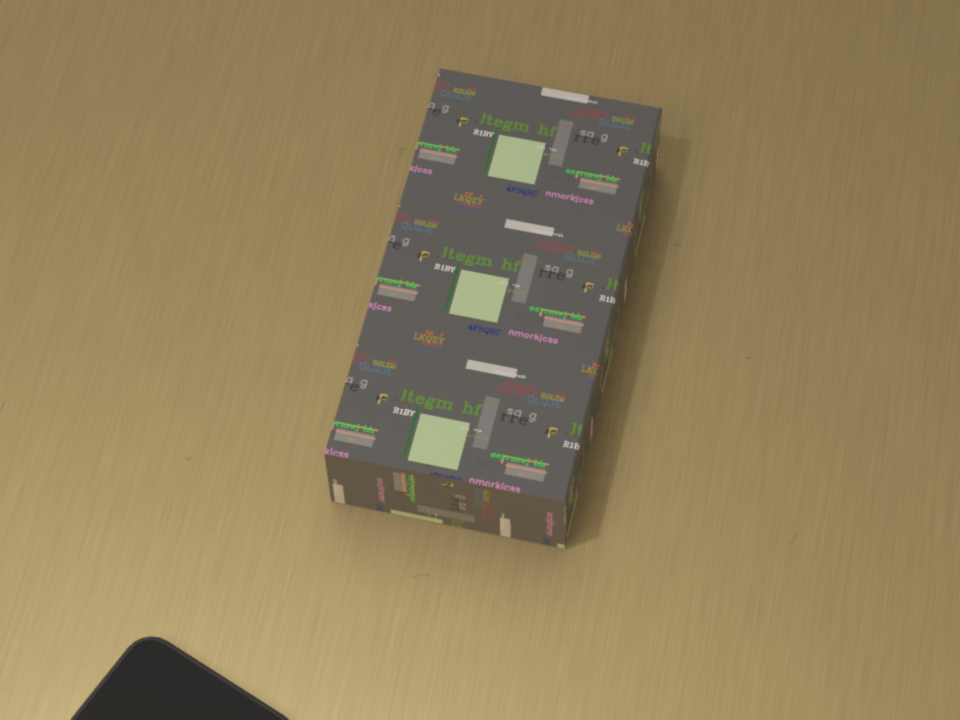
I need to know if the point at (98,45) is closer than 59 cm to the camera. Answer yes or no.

No.

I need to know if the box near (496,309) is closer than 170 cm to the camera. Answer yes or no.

Yes.

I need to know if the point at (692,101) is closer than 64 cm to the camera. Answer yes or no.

No.

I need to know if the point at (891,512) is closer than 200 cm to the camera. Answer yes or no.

Yes.

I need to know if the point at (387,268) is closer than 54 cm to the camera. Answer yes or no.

No.

